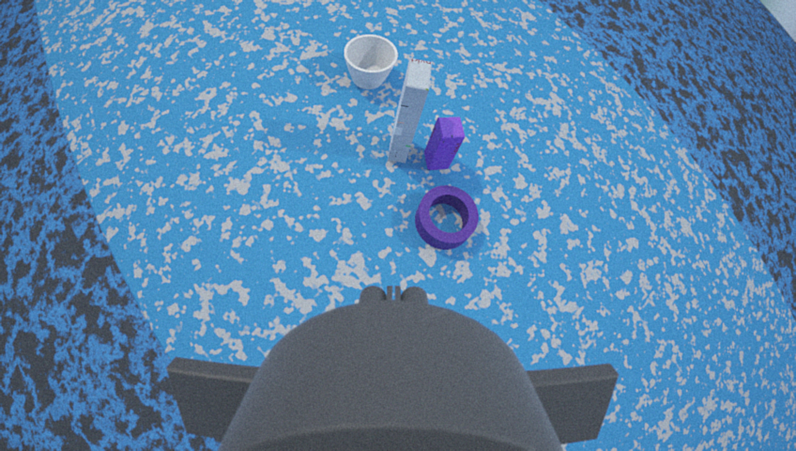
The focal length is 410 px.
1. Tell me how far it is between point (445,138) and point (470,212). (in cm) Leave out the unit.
6.2
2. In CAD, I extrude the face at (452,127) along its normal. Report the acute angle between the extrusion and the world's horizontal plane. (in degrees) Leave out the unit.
90
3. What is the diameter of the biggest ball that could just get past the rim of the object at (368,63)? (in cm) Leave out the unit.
4.4
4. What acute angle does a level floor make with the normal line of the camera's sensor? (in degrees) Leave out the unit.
69
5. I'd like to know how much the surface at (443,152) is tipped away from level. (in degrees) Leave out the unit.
90
